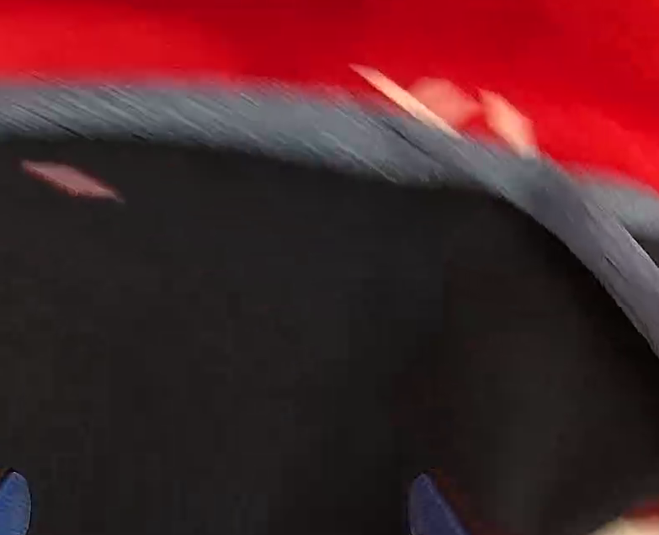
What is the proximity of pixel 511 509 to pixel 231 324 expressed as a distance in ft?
0.405

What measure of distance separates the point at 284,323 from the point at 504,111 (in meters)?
0.181

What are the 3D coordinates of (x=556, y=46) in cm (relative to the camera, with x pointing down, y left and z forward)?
(-11.9, -12.7, 24.3)

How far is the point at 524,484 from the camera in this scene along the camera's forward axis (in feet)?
0.575

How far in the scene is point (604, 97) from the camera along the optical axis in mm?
277

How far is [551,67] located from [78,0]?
247 mm

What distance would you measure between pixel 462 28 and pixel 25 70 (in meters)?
0.211

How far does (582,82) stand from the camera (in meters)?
0.267

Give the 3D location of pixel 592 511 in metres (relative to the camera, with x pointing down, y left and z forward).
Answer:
(0.095, -0.116, 0.181)

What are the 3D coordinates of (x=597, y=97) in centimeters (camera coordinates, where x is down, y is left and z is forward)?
(-10.6, -16.9, 27.8)

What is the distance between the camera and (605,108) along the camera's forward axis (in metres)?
0.285

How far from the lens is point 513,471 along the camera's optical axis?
17.6cm

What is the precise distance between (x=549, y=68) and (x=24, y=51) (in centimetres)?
27.1

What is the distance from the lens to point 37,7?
200 mm

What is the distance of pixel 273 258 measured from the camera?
0.182m

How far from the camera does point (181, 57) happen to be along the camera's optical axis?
0.760ft

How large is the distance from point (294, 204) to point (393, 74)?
4.43 inches

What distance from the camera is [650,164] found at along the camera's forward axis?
0.293m
